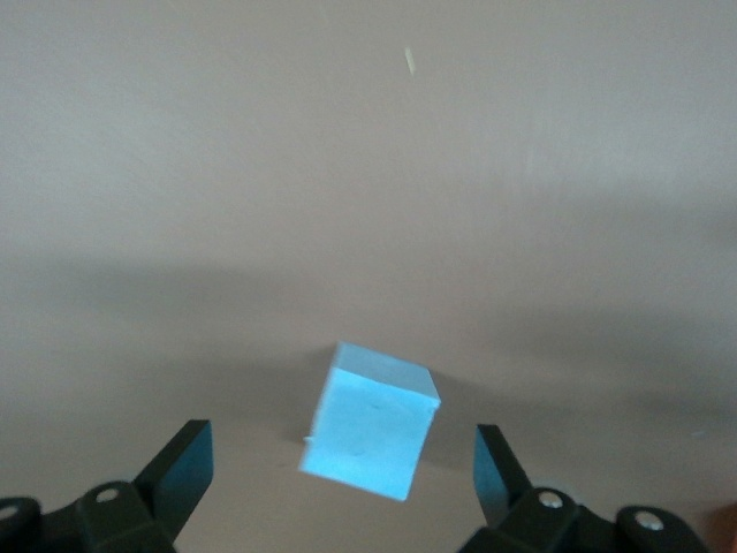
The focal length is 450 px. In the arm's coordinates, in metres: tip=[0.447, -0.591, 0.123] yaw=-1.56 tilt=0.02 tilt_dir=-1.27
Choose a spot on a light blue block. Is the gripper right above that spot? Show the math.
Light blue block: at (380, 402)
Spot straight below the gripper: (350, 390)
Error right in the picture: about 0.016 m
Error up in the picture: about -0.007 m
Picture right, in the arm's axes = (cos(yaw), sin(yaw)) = (cos(-1.56), sin(-1.56)) = (0.011, -1.000)
Picture up, in the arm's axes = (-sin(yaw), cos(yaw)) = (1.000, 0.011)
Move = error right * picture right + error up * picture up = 0.016 * (0.011, -1.000) + (-0.007) * (1.000, 0.011) = (-0.007, -0.016) m
Goal = tip + move = (0.447, -0.591) + (-0.007, -0.016) = (0.440, -0.607) m
Distance to move = sqrt((-0.007)^2 + (-0.016)^2) = 0.017 m
Lined up (within 0.02 m)? 0.017 < 0.02, so yes
